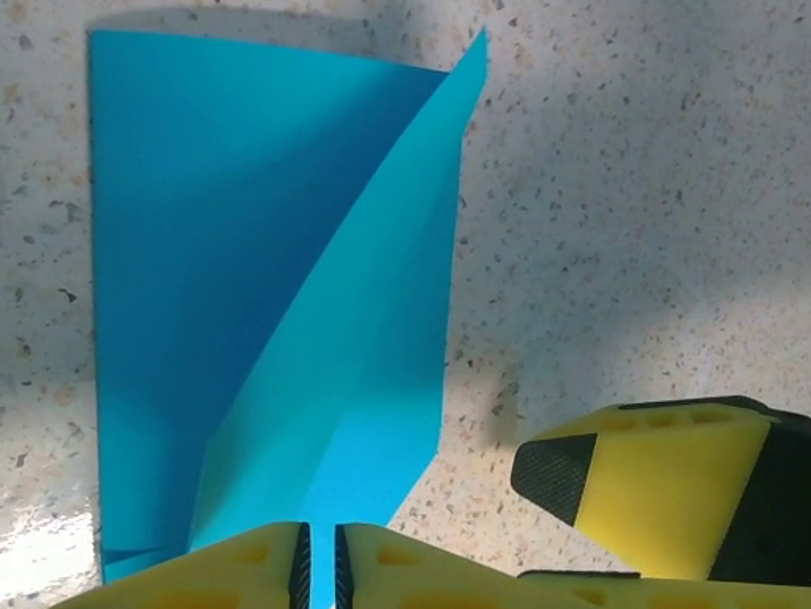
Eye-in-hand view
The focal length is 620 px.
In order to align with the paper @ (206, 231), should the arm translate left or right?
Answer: Left
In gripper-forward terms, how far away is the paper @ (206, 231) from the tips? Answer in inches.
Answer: 2.1 inches
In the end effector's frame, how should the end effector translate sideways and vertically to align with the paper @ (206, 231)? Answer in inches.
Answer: Left 1.0 inches; up 1.3 inches
